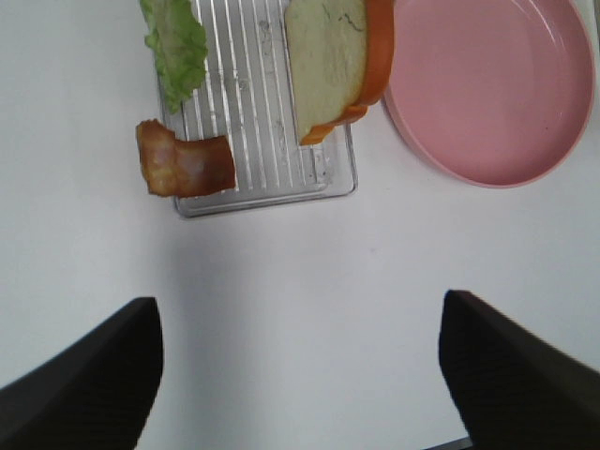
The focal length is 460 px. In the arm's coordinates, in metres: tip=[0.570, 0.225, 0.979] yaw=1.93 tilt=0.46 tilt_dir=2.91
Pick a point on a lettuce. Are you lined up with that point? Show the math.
Lettuce: at (175, 37)
Spot straight below the gripper: (206, 249)
Offset right in the picture ≈ -0.026 m
Offset up in the picture ≈ 0.155 m
Picture right, in the arm's axes = (cos(yaw), sin(yaw)) = (cos(1.93), sin(1.93)) = (-0.352, 0.936)
Picture up, in the arm's axes = (-sin(yaw), cos(yaw)) = (-0.936, -0.352)
Move = offset right × picture right + offset up × picture up = -0.026 × (-0.352, 0.936) + 0.155 × (-0.936, -0.352) = (-0.136, -0.079) m
New position = tip + move = (0.570, 0.225) + (-0.136, -0.079) = (0.434, 0.146) m
Length of the move = √((-0.136)² + (-0.079)²) = 0.157 m
Lined up (within 0.02 m)? 0.157 ≥ 0.02, so no
